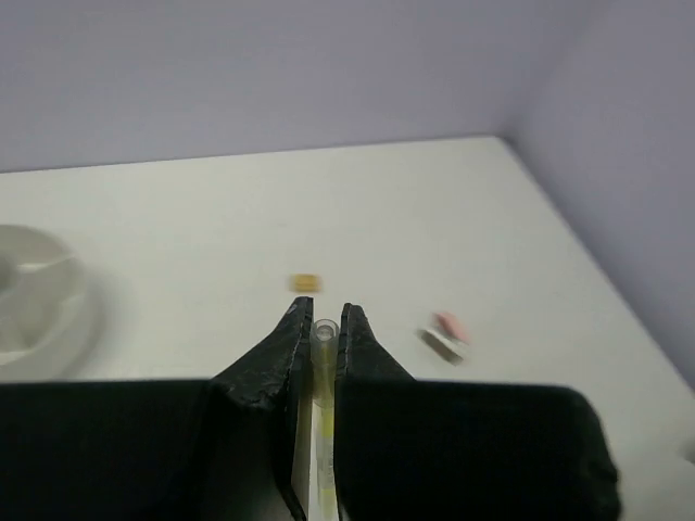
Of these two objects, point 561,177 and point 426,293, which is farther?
point 561,177

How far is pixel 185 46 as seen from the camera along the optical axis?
0.495 metres

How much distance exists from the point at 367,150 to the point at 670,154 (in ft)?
1.571

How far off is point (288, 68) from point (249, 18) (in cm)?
8.8

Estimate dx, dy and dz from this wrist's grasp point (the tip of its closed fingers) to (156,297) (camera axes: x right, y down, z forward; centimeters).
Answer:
(-22.1, 2.3, 35.7)

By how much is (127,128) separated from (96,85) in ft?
0.228

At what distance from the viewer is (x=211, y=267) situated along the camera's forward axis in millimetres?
548

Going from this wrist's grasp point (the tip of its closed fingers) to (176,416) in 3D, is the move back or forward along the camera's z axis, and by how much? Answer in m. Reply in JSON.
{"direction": "back", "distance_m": 0.117}

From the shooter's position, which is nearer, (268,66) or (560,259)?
(268,66)

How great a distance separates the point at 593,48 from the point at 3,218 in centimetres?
92.8

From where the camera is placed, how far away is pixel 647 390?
0.624 metres

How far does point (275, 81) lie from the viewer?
58.2 centimetres

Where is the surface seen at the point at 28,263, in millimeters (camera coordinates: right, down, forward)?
(-298, -1, 394)

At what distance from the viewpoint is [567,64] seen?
0.770 m

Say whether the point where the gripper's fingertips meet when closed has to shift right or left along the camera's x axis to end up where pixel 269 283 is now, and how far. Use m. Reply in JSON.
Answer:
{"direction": "left", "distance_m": 0.095}

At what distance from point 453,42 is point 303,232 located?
0.364m

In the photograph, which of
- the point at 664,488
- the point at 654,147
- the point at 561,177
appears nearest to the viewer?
the point at 664,488

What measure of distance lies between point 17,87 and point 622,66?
859 mm

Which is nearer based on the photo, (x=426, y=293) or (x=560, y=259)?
(x=426, y=293)

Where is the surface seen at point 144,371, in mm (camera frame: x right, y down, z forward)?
(-219, 116, 457)

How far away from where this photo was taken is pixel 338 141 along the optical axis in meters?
0.724

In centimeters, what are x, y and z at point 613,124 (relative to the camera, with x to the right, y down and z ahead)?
(45.6, -24.1, 72.4)

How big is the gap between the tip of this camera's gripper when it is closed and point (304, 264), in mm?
442

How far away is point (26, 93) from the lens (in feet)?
1.563

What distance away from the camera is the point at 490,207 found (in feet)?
2.489

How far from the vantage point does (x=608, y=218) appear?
760mm

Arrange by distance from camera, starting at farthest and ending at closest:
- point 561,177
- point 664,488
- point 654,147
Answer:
point 561,177 > point 654,147 > point 664,488
